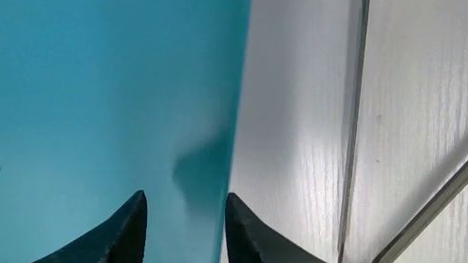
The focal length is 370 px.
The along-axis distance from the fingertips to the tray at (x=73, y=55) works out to 62 millimeters.
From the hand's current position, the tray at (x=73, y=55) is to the left.
